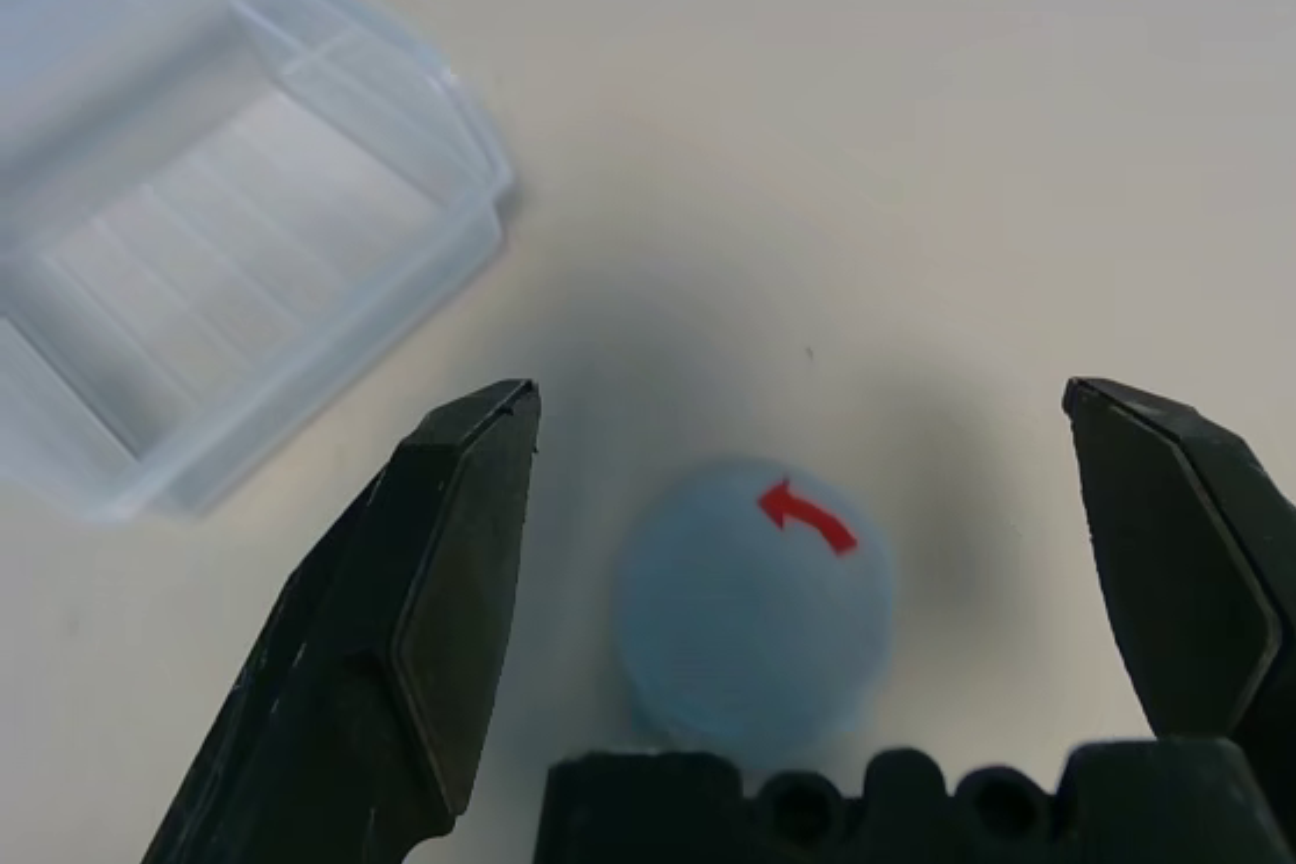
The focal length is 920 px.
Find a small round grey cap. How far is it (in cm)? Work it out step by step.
Position in the image: (756, 605)
Endpoints: (619, 557), (884, 663)
Size in pixels = √((884 - 619)² + (663 - 557)²) = 285 px
True size ≈ 5.3 cm
Depth = focal length × true size / size in pixels = 920 × 5.3 / 285 = 17.1 cm
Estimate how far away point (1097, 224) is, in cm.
20.7
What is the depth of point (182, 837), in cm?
6.2
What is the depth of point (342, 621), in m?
0.076
